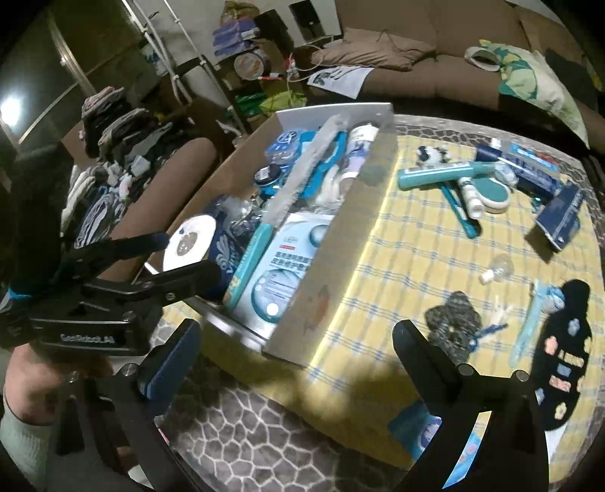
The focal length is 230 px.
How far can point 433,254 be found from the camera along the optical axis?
0.268m

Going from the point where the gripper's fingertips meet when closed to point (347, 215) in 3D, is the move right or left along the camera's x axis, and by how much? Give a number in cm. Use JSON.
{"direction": "right", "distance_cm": 5.0}

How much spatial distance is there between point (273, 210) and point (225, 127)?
3.578ft

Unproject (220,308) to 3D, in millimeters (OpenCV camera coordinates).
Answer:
(-102, 76, 292)

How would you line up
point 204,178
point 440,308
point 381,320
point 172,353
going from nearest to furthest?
point 172,353, point 440,308, point 381,320, point 204,178

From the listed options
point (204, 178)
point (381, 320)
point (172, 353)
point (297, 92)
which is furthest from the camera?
point (297, 92)

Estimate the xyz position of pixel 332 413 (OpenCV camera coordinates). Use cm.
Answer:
(3.9, 17.6, 20.6)

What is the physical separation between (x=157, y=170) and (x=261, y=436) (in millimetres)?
948

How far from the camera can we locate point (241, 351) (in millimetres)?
286

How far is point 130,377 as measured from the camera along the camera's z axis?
0.058m

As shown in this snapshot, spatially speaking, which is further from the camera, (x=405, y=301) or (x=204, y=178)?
(x=204, y=178)

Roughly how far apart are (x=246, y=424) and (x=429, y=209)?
1.284 feet

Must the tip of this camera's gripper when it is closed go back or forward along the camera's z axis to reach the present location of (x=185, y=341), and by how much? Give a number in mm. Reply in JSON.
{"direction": "back", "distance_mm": 41}

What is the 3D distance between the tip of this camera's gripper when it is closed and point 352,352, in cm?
14.9

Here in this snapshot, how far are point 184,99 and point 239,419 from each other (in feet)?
4.084

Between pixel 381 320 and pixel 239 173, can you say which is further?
pixel 239 173

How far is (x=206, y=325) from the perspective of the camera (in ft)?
1.077

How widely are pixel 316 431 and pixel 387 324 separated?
0.486ft

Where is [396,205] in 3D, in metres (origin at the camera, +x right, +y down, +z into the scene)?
(0.153, -0.070, 0.329)

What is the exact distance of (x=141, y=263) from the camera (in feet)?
2.355

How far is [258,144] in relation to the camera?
1.400 feet

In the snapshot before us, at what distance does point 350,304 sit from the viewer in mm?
274

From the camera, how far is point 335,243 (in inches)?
8.78

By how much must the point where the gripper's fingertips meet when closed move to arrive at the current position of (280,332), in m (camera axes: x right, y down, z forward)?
(-0.015, 0.028, 0.047)

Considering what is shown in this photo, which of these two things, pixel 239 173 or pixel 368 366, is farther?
pixel 239 173

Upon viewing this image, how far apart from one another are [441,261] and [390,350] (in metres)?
0.130

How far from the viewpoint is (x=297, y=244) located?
0.309m
